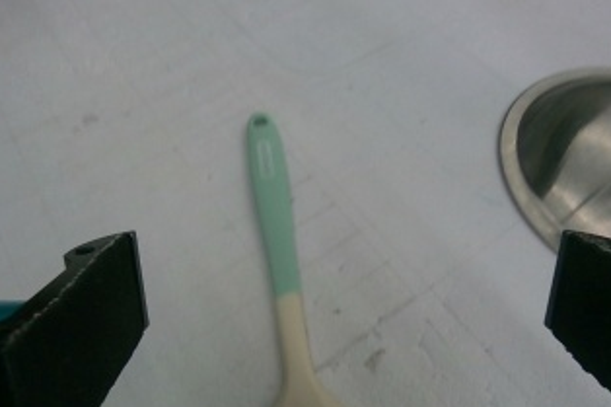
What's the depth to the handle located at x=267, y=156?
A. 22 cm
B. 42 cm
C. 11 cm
A
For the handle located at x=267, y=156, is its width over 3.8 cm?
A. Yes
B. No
B
